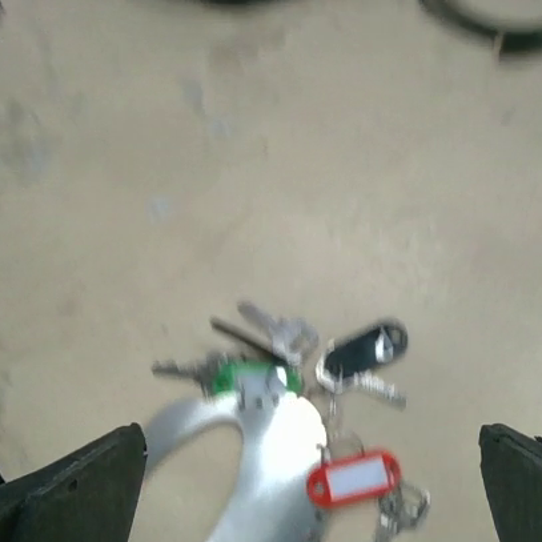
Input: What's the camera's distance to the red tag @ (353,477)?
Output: About 29.2 cm
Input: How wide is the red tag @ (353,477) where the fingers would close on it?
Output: About 2.3 cm
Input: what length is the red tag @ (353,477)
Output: About 5.0 cm
